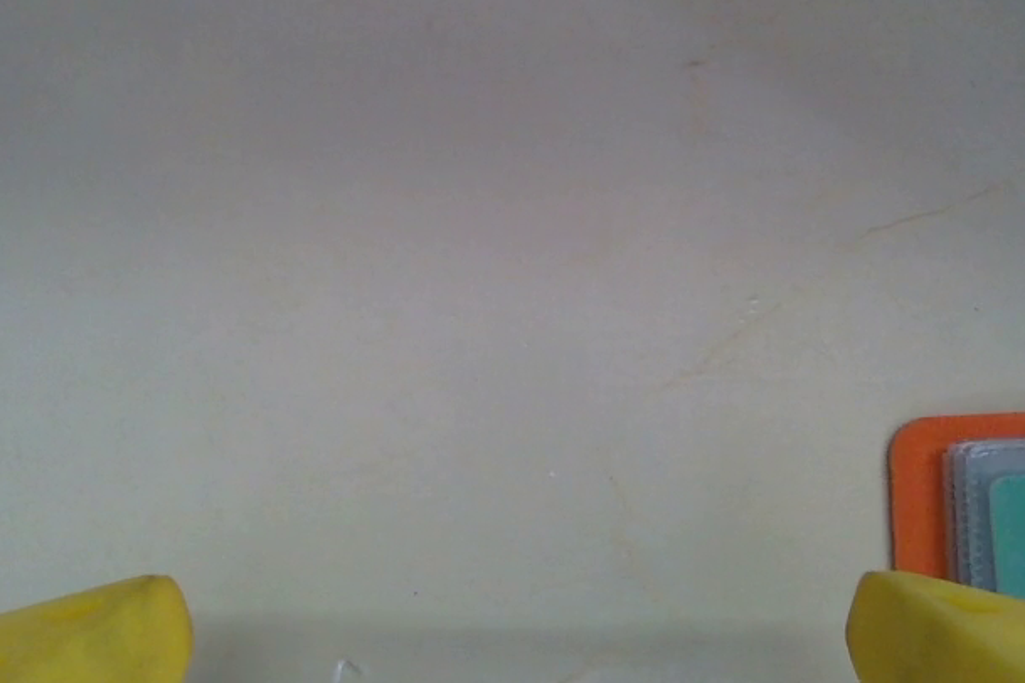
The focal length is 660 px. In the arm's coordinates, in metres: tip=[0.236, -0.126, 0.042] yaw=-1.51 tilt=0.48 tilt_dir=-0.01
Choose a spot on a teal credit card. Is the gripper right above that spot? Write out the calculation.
Teal credit card: pixel (1015, 493)
Spot straight below the gripper: (511, 556)
Error right in the image ≈ 0.090 m
Error up in the image ≈ 0.011 m
Image right, in the arm's axes = (cos(yaw), sin(yaw)) = (cos(-1.51), sin(-1.51)) = (0.061, -0.998)
Image up, in the arm's axes = (-sin(yaw), cos(yaw)) = (0.998, 0.061)
Move = error right · image right + error up · image up = 0.090 · (0.061, -0.998) + 0.011 · (0.998, 0.061) = (0.016, -0.089) m
Goal = tip + move = (0.236, -0.126) + (0.016, -0.089) = (0.252, -0.215) m
Distance to move = √(0.016² + (-0.089)²) = 0.090 m
Lined up (within 0.02 m)? 0.090 ≥ 0.02, so no
